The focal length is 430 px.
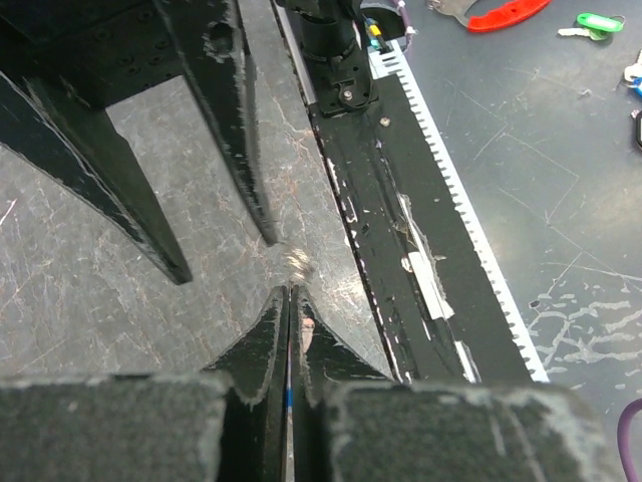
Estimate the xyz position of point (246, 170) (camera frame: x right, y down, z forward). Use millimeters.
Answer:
(-25, -23, 141)

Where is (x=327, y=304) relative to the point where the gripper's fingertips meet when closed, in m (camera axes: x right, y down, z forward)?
(0.017, 0.044, 0.285)

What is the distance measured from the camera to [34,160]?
11.6 cm

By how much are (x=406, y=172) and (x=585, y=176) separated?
0.592 ft

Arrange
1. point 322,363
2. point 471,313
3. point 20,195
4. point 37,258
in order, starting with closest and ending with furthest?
point 322,363
point 471,313
point 37,258
point 20,195

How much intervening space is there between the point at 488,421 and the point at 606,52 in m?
0.62

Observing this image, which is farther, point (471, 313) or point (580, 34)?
point (580, 34)

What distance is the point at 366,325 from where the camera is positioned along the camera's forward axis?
0.42m

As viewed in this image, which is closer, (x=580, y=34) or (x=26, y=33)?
(x=26, y=33)

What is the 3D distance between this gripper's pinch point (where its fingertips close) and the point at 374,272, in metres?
0.30

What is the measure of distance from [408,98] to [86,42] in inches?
17.02

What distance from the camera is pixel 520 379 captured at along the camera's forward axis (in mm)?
396

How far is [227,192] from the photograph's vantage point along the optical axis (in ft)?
1.59

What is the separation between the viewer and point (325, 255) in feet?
1.48

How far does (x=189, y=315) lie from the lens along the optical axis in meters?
0.44

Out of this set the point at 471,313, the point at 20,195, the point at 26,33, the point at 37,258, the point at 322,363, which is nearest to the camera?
the point at 322,363

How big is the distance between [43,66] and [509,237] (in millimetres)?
423

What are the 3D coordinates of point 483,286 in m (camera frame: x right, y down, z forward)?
(0.155, 0.044, 0.427)

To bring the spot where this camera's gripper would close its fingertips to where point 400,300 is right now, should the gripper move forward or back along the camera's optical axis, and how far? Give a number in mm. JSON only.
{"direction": "forward", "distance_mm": 281}

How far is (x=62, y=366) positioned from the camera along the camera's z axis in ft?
1.40

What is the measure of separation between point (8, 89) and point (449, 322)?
0.39 metres

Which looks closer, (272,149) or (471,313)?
(471,313)

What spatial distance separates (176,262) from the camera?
15.6 centimetres

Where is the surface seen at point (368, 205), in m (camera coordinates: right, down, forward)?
(0.050, -0.038, 0.467)

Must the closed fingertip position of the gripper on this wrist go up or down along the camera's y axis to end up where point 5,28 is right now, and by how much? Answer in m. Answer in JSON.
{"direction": "up", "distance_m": 0.074}

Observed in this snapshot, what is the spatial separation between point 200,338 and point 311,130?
0.26m

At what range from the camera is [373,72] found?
1.721 feet
